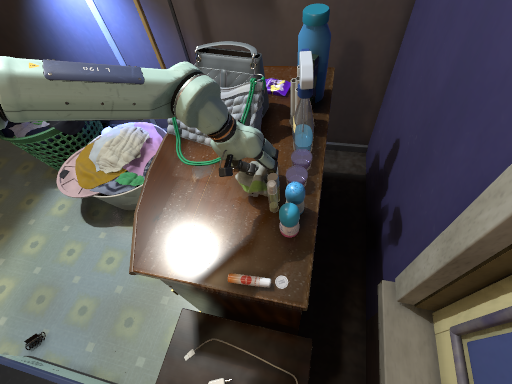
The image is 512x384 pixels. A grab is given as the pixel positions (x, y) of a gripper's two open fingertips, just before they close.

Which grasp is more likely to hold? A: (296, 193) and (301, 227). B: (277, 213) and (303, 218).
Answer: B

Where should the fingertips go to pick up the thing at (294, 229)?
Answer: [[274, 217], [304, 217]]

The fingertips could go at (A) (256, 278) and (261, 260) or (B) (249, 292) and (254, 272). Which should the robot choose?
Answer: B

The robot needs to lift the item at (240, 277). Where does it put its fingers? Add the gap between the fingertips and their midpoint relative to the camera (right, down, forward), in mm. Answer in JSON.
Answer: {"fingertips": [[247, 291], [251, 272]], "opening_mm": 39, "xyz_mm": [-13, 181, 542]}

